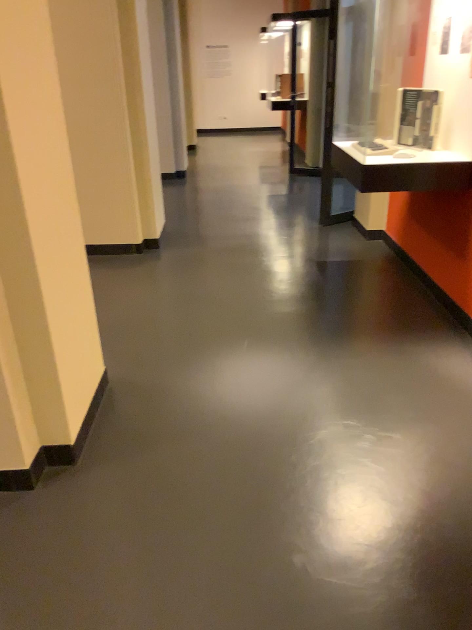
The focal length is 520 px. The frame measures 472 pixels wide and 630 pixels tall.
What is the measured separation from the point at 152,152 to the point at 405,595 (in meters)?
3.73

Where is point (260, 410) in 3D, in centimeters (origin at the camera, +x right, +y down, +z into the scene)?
(11, 45, 230)

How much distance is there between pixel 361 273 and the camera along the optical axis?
12.4 ft

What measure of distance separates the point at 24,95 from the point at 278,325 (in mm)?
1870

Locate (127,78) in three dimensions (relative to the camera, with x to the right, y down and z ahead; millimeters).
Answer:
(-800, -1711, 3881)

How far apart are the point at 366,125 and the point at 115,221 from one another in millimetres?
2286

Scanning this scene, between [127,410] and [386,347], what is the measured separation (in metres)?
1.39

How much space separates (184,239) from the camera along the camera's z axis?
15.3ft

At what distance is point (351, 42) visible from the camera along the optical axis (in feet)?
14.8

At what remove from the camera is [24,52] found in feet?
5.25

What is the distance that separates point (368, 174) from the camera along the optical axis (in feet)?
9.35

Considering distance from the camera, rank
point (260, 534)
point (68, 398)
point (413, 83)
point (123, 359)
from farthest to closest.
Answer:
point (413, 83), point (123, 359), point (68, 398), point (260, 534)

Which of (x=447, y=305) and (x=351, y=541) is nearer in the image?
(x=351, y=541)

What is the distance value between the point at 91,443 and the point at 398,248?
2996mm

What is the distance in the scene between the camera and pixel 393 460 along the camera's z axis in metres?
1.98

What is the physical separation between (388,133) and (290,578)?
3.34m

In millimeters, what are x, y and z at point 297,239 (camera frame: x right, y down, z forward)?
(547, -607, 4551)

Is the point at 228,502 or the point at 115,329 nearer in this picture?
the point at 228,502

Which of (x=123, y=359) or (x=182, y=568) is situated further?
(x=123, y=359)

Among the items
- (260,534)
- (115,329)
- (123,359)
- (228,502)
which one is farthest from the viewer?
(115,329)

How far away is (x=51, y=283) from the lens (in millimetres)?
1813

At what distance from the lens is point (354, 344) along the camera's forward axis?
281 centimetres

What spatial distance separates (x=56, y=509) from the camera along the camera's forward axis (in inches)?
71.0
